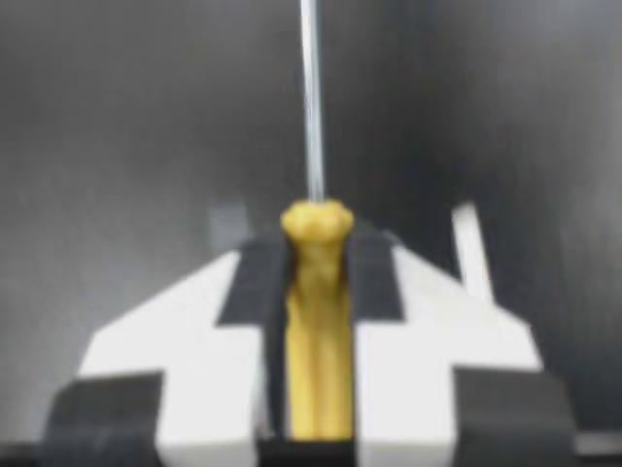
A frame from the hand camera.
Input: Distance of the spot at (19, 325) relative to the spot at (166, 231)? Measure in cm.
Output: 8.0 centimeters
Input: How far does the camera sit from the spot at (166, 231)? Measure in cm.
Output: 28.8 centimeters
Input: Identify the one closer to the camera: the spot at (19, 325) or the spot at (590, 233).
Output: the spot at (590, 233)
Input: the depth at the spot at (517, 73)? Measure in cm.
Output: 28.2 centimeters
Input: How far away does the spot at (379, 180) sit from the point where this was shot? Measure in cm.
Output: 27.5 centimeters
Input: What depth would a depth sensor at the camera report for the spot at (95, 252)? Measure in cm.
Output: 29.2 centimeters
Input: depth of the spot at (577, 134)
Measure in cm.
Output: 26.3 centimeters
